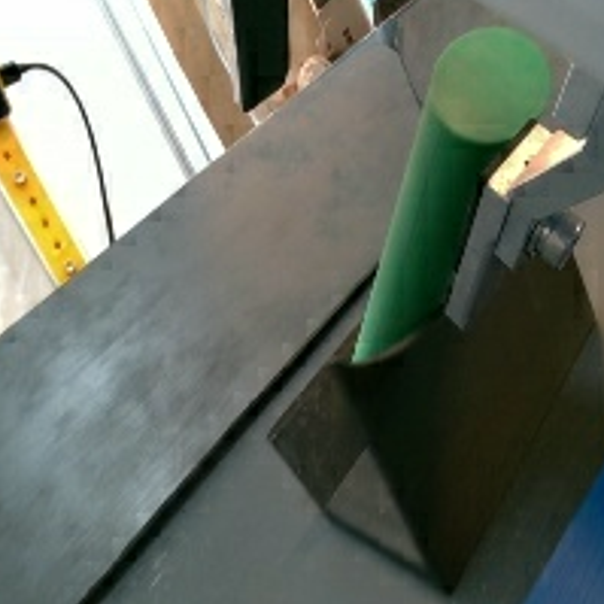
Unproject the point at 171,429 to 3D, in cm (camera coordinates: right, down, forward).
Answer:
(-9.7, 7.1, 36.2)

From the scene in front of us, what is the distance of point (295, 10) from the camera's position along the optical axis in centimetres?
314.6

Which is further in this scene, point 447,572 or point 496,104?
point 447,572

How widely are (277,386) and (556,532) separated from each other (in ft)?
0.83

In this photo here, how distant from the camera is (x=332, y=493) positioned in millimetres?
230

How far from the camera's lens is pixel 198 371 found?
38.5 centimetres

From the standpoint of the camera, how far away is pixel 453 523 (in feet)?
0.54

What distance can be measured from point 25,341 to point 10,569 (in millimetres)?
144

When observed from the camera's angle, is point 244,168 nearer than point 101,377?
No

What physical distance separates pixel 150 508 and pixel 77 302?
0.555 feet

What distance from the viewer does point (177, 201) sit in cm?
48.0

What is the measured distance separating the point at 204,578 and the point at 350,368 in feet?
0.54

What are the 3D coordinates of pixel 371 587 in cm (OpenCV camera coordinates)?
(2.7, 8.3, 18.6)

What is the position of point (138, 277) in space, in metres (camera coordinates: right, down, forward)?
(-0.148, -0.017, 0.435)

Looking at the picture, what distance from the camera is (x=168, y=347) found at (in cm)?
39.8

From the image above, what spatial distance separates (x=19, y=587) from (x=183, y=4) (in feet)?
10.70

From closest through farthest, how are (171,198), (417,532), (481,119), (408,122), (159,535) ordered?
(481,119)
(417,532)
(159,535)
(171,198)
(408,122)

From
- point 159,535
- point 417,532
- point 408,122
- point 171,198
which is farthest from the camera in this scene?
point 408,122

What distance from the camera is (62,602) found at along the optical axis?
31.1cm

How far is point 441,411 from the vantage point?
163mm

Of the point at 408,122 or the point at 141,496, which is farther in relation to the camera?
the point at 408,122

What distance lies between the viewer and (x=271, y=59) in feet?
0.70

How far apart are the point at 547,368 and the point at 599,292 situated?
0.06 m
